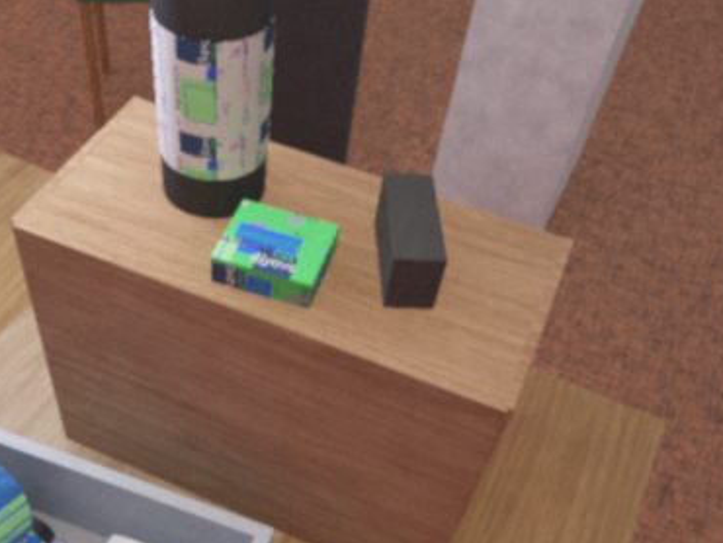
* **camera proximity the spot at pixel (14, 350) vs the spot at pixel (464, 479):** the spot at pixel (464, 479)
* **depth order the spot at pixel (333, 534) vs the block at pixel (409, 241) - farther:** the spot at pixel (333, 534)
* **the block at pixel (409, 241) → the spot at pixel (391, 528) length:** 279 mm
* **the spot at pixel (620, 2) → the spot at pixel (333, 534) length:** 1302 mm
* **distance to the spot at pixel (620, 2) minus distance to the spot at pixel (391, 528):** 986 mm
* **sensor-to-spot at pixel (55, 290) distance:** 700 mm
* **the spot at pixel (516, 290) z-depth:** 683 mm
